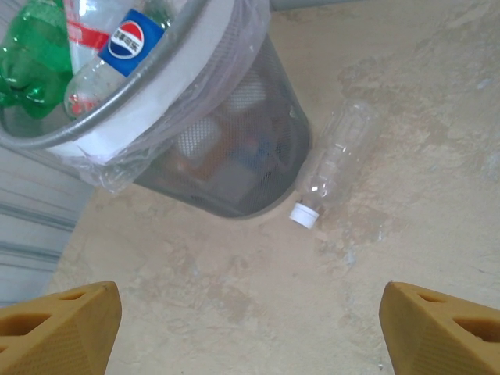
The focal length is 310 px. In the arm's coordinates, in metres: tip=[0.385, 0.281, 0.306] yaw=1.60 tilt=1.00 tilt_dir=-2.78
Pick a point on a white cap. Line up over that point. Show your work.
White cap: at (304, 215)
Going straight down, the gripper lands at: (373, 323)
Gap right in the image ≈ -0.053 m
Gap up in the image ≈ 0.116 m
Image right, in the arm's axes = (cos(yaw), sin(yaw)) = (cos(1.60), sin(1.60)) = (-0.029, 1.000)
Image up, in the arm's axes = (-sin(yaw), cos(yaw)) = (-1.000, -0.029)
Move = gap right * image right + gap up * image up = -0.053 * (-0.029, 1.000) + 0.116 * (-1.000, -0.029) = (-0.114, -0.056) m
Goal = tip + move = (0.385, 0.281) + (-0.114, -0.056) = (0.271, 0.225) m
Distance to move = sqrt((-0.114)^2 + (-0.056)^2) = 0.127 m
Lined up already (within 0.02 m)? 0.127 >= 0.02, so no
